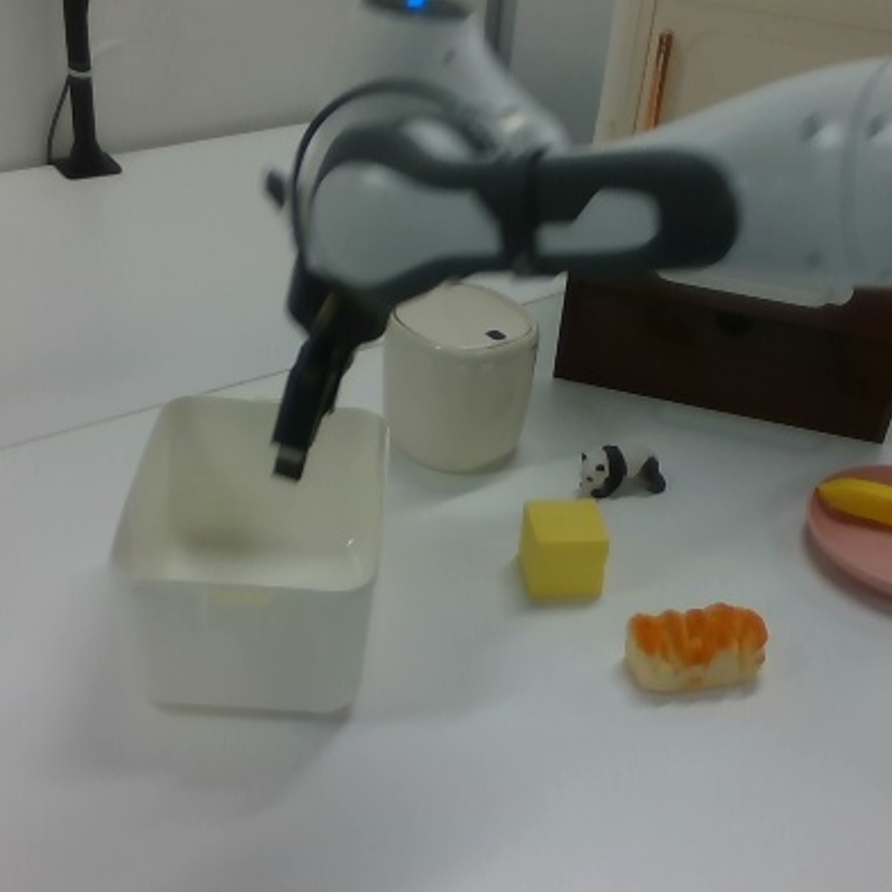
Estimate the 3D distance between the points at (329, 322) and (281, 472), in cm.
12.6
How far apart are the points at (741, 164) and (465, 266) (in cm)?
15.9
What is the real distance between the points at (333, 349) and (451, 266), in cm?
22.6
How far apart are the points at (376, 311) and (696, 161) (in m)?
0.330
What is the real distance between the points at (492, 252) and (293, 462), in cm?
31.8
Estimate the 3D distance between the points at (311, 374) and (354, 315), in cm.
4.9
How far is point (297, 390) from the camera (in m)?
0.937
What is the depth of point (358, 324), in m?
0.943
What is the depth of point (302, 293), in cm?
93.8
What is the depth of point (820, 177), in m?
0.652
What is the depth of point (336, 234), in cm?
76.5
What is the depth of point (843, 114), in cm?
64.9
